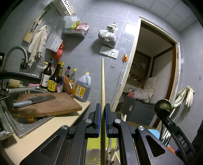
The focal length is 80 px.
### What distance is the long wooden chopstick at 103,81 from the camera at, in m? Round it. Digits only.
0.17

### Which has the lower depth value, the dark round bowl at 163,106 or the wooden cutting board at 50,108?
dark round bowl

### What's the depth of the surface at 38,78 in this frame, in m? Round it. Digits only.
0.18

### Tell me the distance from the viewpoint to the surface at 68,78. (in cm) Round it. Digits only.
63

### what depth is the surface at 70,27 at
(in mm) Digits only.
594

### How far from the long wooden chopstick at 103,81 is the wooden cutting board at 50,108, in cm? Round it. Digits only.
29

